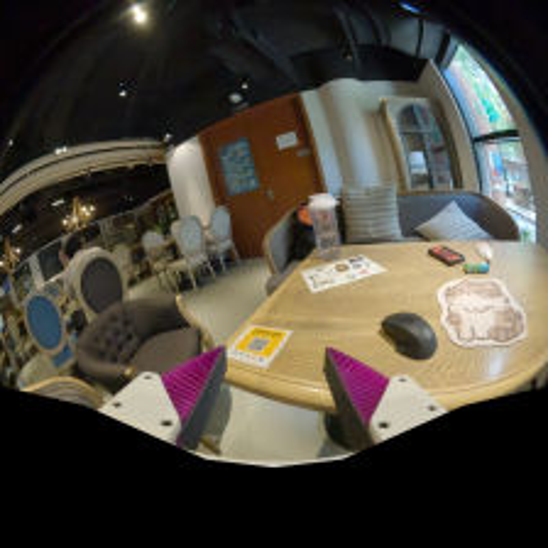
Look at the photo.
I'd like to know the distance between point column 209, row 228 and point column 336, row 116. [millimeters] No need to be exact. About 2409 millimeters apart.
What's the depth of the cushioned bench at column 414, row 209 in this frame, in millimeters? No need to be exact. Around 1269 millimeters.
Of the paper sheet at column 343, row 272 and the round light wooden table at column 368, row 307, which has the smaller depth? I'd say the round light wooden table.
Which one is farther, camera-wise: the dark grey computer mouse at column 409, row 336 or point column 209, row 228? Point column 209, row 228, it's more distant.
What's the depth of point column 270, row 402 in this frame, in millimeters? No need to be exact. Depth: 1083 millimeters.
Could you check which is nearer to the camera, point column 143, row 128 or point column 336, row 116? Going with point column 336, row 116.
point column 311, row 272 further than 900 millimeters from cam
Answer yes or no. no
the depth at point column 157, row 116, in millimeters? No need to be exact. Depth: 2262 millimeters.
